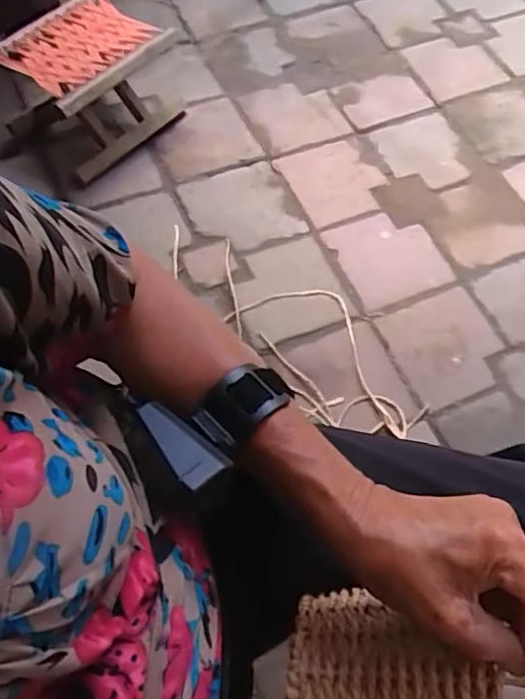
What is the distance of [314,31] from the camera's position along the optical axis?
4.748 feet

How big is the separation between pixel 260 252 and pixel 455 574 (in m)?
0.881

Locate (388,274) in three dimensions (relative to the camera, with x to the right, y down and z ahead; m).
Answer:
(0.229, -0.137, 1.101)

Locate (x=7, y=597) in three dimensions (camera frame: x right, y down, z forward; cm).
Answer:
(-9.2, 8.9, 22.4)

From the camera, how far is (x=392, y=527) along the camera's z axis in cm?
31.5

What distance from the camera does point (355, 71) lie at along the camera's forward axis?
1394 millimetres

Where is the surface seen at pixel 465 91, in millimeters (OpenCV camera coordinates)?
(457, -583, 1355)

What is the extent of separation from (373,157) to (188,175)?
383 millimetres

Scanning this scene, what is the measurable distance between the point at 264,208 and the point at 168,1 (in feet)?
2.248

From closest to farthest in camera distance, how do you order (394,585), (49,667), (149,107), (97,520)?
(49,667) → (97,520) → (394,585) → (149,107)

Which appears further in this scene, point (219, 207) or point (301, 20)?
point (301, 20)

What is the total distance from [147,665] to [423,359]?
0.826 metres

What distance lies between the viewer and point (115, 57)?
3.552 feet

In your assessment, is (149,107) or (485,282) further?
(149,107)

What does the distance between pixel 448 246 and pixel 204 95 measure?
2.065ft

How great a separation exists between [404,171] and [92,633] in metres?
1.152

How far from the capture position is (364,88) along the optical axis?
1.347 meters

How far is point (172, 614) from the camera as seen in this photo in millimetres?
308

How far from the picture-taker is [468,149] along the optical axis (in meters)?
1.275

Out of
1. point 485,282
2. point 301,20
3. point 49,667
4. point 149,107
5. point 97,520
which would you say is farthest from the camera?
point 301,20

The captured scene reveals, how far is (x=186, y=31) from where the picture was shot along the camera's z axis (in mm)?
1435

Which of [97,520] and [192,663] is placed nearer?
[97,520]

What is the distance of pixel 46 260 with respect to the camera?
29.8 cm
